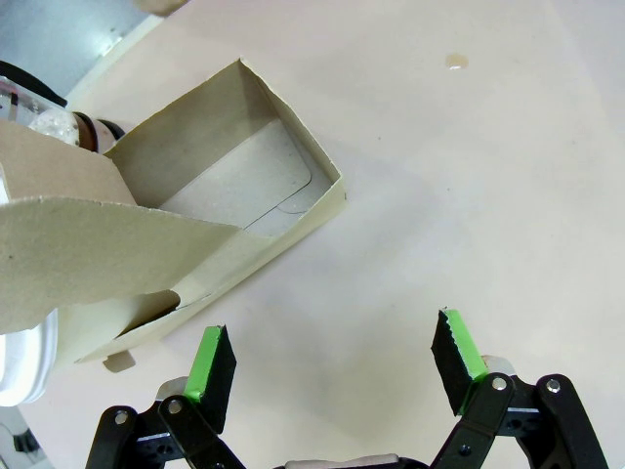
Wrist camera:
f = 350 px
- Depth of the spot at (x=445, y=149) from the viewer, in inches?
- about 9.2 in
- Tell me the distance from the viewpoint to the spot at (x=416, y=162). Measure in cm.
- about 23.6 cm
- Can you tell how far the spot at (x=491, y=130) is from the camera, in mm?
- about 229 mm
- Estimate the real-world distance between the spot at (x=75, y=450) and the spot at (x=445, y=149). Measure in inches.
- about 17.8 in
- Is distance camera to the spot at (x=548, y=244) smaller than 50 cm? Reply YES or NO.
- YES
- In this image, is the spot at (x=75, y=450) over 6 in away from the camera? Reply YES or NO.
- YES
